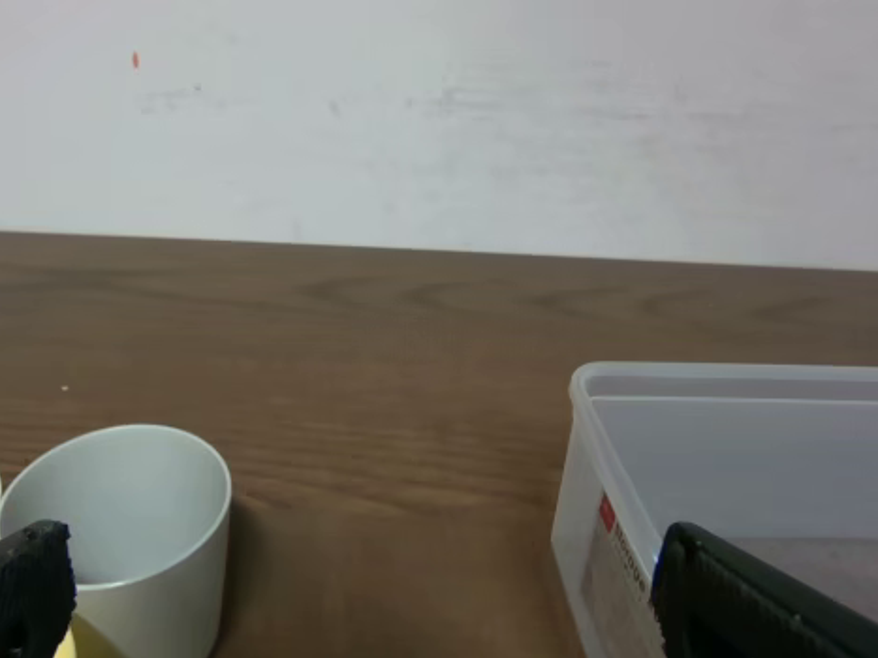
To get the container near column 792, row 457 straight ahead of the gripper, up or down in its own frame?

down

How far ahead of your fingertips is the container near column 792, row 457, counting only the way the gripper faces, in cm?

17 centimetres

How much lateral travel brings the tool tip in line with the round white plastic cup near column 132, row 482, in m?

left by 0.09 metres

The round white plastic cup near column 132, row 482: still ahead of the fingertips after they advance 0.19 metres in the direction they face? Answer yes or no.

no

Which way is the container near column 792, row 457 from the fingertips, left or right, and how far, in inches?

right by 8 inches

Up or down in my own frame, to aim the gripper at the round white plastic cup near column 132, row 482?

down

